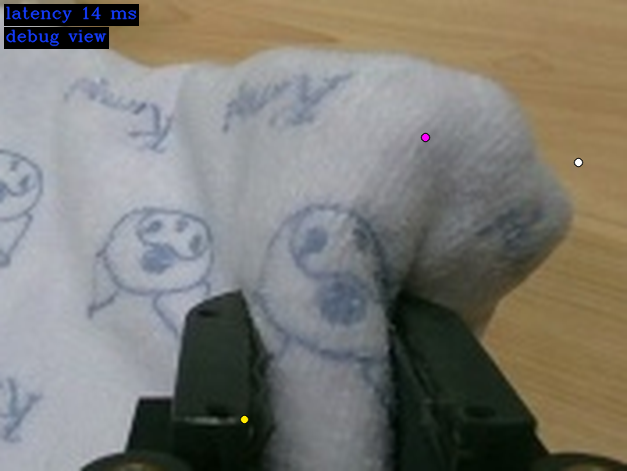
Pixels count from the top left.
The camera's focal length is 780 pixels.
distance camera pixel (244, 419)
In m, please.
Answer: 0.072
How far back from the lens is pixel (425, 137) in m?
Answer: 0.091
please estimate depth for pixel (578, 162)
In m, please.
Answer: 0.257
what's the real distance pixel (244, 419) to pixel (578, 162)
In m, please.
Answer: 0.210
